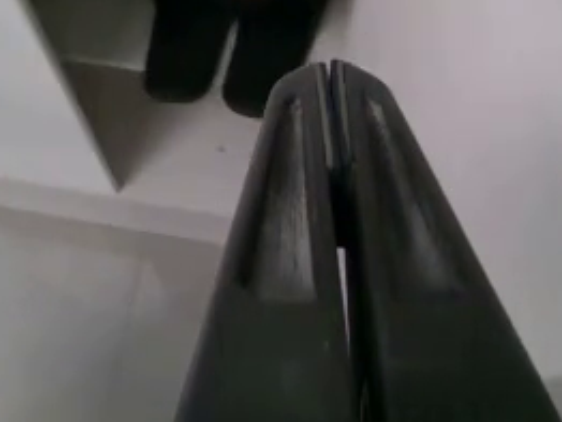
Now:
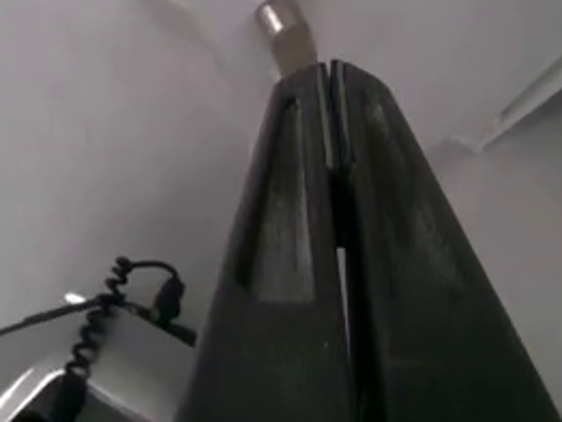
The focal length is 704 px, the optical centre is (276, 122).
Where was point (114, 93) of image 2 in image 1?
out of view
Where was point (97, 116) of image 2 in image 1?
out of view
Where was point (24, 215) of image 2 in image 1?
out of view
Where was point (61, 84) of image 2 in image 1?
out of view
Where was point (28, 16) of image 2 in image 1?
out of view
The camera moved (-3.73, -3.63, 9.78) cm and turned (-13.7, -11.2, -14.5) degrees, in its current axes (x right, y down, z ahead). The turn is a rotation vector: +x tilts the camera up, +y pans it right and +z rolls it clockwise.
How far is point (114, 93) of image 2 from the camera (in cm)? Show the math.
In image 1: out of view, so can't triangulate
Estimated depth ≈ 105.9 cm
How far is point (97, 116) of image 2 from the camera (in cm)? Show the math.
In image 1: out of view, so can't triangulate
Estimated depth ≈ 105.7 cm
